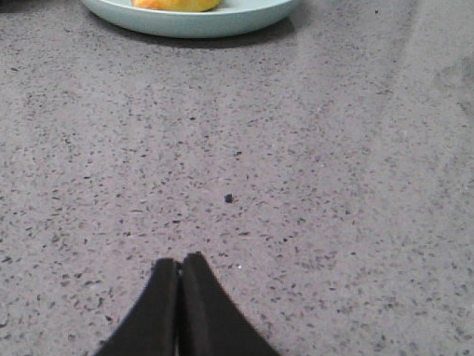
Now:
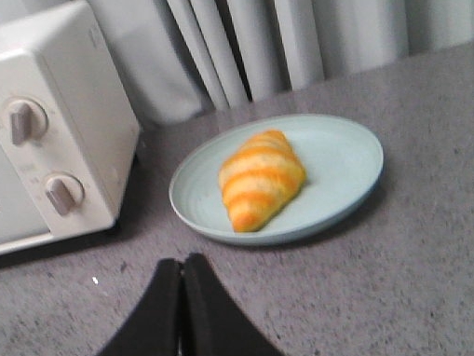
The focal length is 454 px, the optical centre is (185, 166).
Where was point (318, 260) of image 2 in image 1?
[217, 59]
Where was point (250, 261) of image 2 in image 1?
[145, 49]
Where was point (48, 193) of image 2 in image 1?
out of view
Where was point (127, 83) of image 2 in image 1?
out of view
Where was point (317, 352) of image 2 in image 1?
[192, 118]
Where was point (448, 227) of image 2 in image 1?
[352, 57]
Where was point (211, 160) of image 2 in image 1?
out of view
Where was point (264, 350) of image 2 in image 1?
on the gripper
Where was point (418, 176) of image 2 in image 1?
[336, 21]
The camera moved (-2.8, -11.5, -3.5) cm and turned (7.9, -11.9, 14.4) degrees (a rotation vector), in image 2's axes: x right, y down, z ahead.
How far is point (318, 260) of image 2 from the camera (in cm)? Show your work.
In image 1: (217, 59)
Lens distortion: small
Without the rotation = (217, 59) rotated by (-7.9, 11.9, -14.4) degrees = (291, 104)
Disparity in y = 104 − 260 = -156 px
Pixels from centre = 104 − 166 = -62 px
Depth = (focal length × move down − pixels from centre × move ahead) ÷ disparity = (454 × (-11.5) − (-62) × (-3.5)) ÷ (-156) = (-5221 − 217) ÷ (-156) = -5438 ÷ (-156) = 34.9 cm
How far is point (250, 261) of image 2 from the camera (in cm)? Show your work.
In image 1: (145, 49)
Lens distortion: small
Without the rotation = (145, 49) rotated by (-7.9, 11.9, -14.4) degrees = (219, 115)
Disparity in y = 115 − 261 = -146 px
Pixels from centre = 115 − 166 = -51 px
Depth = (focal length × move down − pixels from centre × move ahead) ÷ disparity = (454 × (-11.5) − (-51) × (-3.5)) ÷ (-146) = (-5221 − 178.5) ÷ (-146) = -5399.5 ÷ (-146) = 37.0 cm
